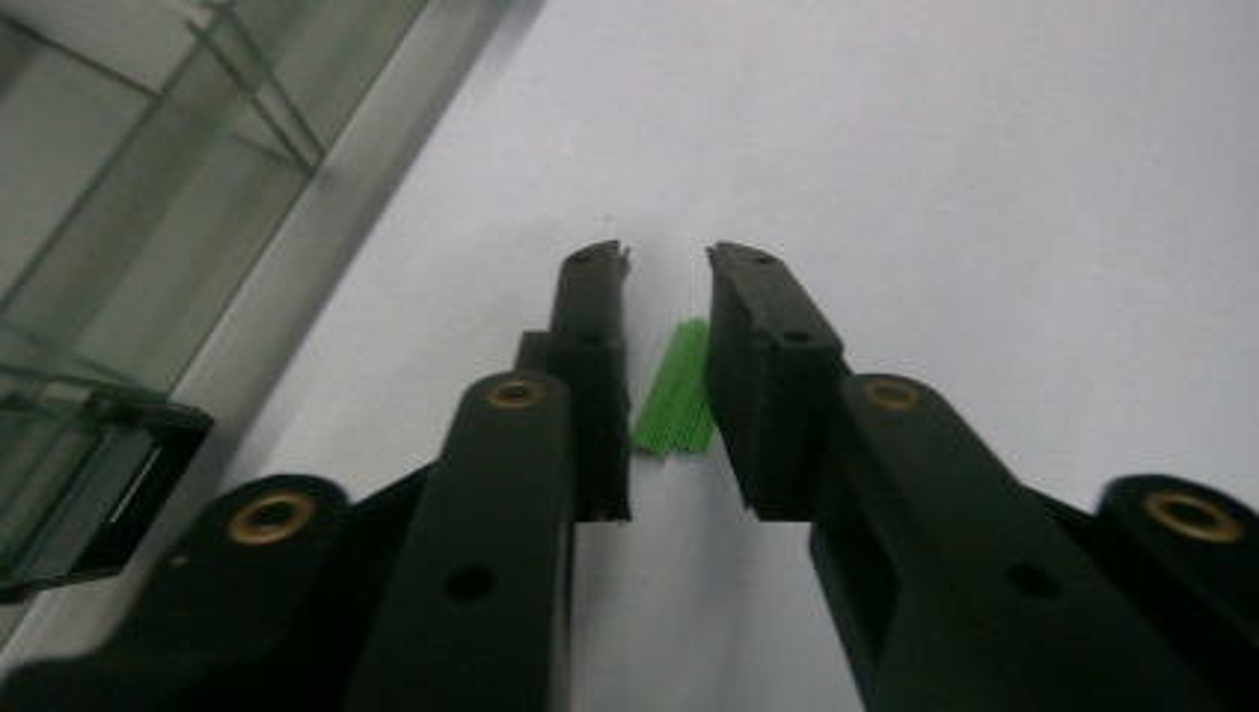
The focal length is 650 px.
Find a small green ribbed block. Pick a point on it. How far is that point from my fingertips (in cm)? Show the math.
Where the fingertips would meet: at (658, 328), depth ≈ 10.8 cm
Small green ribbed block: at (675, 419), depth ≈ 11.4 cm
Ahead = object depth - fingertip depth = 11.4 - 10.8 = 0.6 cm
Right of the fingertips ≈ 0.3 cm
Down from the fingertips ≈ 1.6 cm
Total distance = √(ahead² + right² + down²) = √(0.6² + 0.3² + 1.6²) = 1.7 cm
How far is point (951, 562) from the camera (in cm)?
5.5
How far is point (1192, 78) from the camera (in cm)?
14.8
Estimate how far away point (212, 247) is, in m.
0.110
